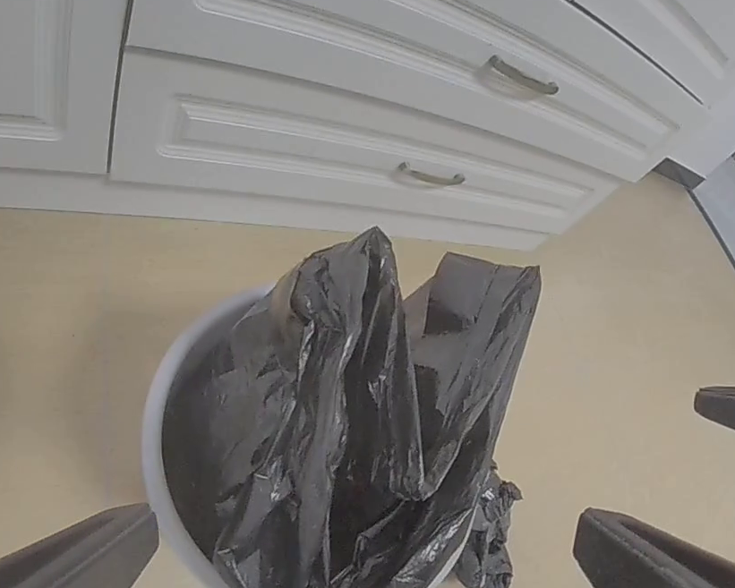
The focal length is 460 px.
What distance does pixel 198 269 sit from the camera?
1.870 feet

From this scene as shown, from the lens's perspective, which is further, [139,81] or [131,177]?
[131,177]

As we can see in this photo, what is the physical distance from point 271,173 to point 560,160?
1.411 feet

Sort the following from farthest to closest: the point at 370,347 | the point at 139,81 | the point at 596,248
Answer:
1. the point at 596,248
2. the point at 139,81
3. the point at 370,347

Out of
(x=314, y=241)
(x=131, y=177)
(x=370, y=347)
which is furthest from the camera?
(x=314, y=241)

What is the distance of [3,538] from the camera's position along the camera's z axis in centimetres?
32.4

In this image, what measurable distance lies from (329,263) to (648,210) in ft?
5.698

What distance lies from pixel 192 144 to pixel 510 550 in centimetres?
65.1

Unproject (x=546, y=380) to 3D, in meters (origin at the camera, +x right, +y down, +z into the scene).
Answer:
(0.314, 0.153, 0.779)

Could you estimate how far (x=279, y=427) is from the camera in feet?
0.597

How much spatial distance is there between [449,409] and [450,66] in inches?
14.87

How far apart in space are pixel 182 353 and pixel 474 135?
0.459 metres

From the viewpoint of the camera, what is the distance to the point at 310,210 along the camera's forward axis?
0.645 metres

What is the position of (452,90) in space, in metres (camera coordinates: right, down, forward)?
(0.094, -0.224, 0.482)

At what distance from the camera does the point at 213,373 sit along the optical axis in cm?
27.2

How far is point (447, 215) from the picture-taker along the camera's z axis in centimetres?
73.5

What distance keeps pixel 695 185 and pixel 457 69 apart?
229.2cm

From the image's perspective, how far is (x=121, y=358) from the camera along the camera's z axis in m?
0.468

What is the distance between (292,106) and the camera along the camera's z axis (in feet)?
1.521

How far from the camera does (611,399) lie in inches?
33.43

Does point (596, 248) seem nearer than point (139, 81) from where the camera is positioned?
No

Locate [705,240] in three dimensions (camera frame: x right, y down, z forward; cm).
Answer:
(150.6, -23.6, 179.0)
